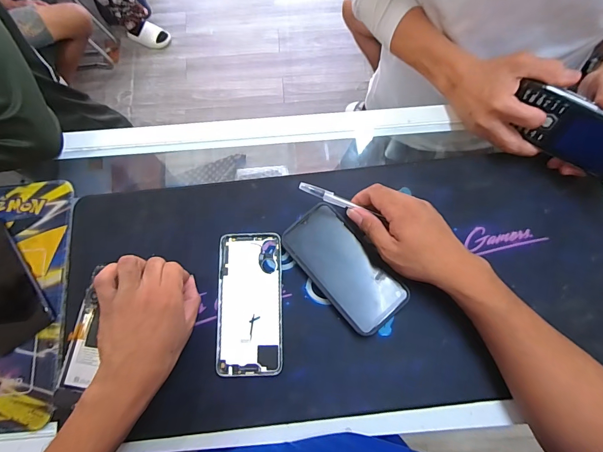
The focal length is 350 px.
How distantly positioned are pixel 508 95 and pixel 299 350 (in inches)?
15.21

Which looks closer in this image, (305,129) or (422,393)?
(422,393)

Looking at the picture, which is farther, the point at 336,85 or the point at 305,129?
the point at 336,85

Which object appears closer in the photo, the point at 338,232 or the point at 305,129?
the point at 338,232

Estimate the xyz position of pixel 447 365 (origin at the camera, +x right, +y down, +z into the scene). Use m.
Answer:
(0.168, 0.160, 0.401)

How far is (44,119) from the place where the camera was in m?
0.449

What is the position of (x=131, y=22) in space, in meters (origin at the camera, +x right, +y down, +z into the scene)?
(-0.862, -1.031, 1.775)

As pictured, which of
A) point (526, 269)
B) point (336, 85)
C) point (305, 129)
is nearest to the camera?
point (526, 269)

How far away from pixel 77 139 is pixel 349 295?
440mm

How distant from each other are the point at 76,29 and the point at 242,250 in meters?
1.501

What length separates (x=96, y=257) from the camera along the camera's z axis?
436mm

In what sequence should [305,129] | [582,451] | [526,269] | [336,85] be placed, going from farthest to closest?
[336,85], [305,129], [526,269], [582,451]

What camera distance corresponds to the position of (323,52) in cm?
182.1

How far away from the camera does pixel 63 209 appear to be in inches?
17.96

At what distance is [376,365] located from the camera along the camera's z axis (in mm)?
407

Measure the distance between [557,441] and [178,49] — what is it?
2.135 m

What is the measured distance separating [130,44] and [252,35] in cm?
64.0

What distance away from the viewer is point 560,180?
1.506 feet

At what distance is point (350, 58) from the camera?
180.0 cm

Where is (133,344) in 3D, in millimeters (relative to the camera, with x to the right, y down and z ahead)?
(-159, 113, 331)

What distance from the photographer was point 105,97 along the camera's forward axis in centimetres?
177.9

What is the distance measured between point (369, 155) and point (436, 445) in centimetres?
116.7

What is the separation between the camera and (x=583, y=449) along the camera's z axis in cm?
32.4
